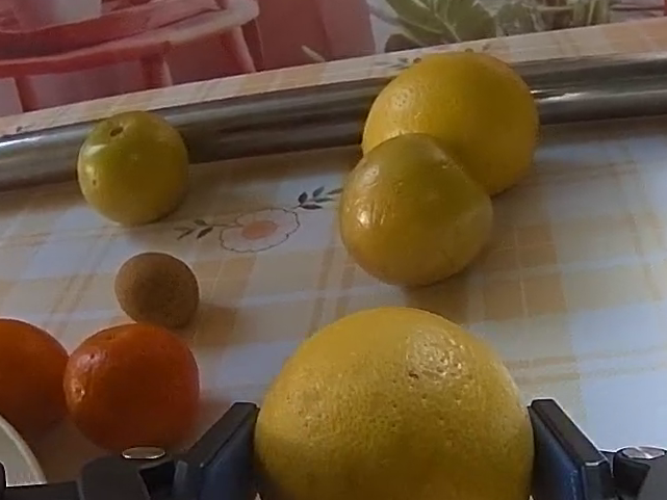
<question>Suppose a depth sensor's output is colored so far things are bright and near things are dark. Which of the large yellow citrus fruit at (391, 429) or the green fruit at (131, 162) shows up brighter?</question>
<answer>the green fruit</answer>
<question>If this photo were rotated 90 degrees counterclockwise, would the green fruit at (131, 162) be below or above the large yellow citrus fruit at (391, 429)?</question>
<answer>below</answer>
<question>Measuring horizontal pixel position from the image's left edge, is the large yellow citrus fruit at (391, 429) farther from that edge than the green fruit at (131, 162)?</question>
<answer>yes</answer>
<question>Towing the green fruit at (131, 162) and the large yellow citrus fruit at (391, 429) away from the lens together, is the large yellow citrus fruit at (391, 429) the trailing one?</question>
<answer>yes</answer>
